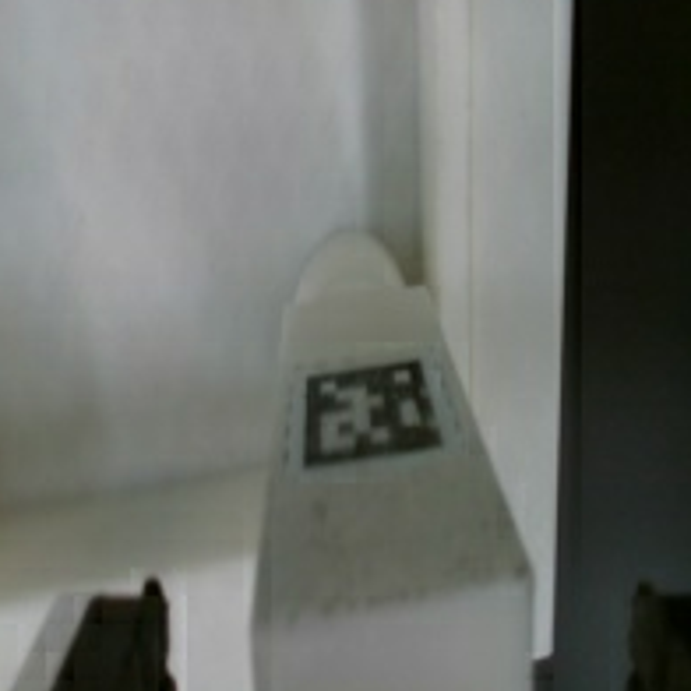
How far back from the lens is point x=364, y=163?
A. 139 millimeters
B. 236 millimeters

A.

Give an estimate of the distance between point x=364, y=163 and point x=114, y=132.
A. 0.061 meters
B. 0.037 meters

A.

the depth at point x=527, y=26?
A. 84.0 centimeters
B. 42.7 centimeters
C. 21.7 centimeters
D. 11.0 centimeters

D.

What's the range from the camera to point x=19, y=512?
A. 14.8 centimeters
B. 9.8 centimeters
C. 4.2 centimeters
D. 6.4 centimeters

A.

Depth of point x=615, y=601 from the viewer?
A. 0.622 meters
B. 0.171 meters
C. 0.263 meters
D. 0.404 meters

B.

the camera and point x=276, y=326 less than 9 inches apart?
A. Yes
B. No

A.

